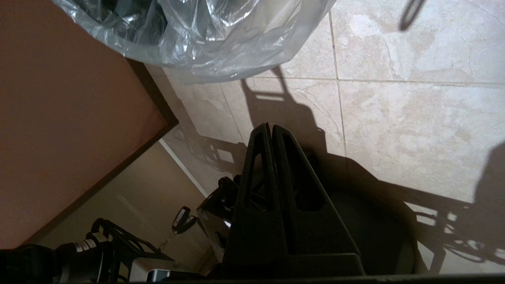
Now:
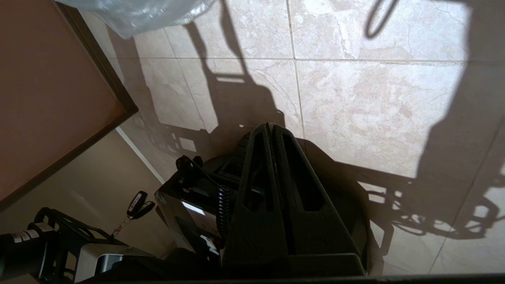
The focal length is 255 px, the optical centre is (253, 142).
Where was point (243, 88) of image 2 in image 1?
[282, 105]
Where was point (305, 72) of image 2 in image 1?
[349, 92]
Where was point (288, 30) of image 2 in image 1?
[331, 52]
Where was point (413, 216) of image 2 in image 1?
[470, 242]
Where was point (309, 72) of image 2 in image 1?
[353, 93]
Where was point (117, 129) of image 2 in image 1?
[161, 141]
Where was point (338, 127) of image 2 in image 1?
[383, 147]
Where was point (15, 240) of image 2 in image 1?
[78, 249]
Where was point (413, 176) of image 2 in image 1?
[470, 200]
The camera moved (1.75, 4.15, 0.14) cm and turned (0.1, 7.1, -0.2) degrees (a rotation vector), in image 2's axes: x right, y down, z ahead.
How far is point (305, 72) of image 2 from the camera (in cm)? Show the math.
Match in image 1: (349, 92)
Lens distortion: small
Corrected for the turn = (349, 92) rotated by (-0.1, -7.1, 0.2) degrees = (314, 95)
Disparity in y = 95 − 72 = 23 px
Pixels from centre = 95 − 142 = -47 px
Depth = (focal length × move down − pixels from centre × move ahead) / disparity = (255 × 4.15 − (-47) × 0.14) / 23 = (1058.25 − (-6.58)) / 23 = 1064.83 / 23 = 46.3 cm
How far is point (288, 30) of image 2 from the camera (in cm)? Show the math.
Match in image 1: (331, 52)
Lens distortion: small
Corrected for the turn = (331, 52) rotated by (-0.1, -7.1, 0.2) degrees = (298, 55)
Disparity in y = 55 − 30 = 25 px
Pixels from centre = 55 − 142 = -87 px
Depth = (focal length × move down − pixels from centre × move ahead) / disparity = (255 × 4.15 − (-87) × 0.14) / 25 = (1058.25 − (-12.18)) / 25 = 1070.43 / 25 = 42.8 cm
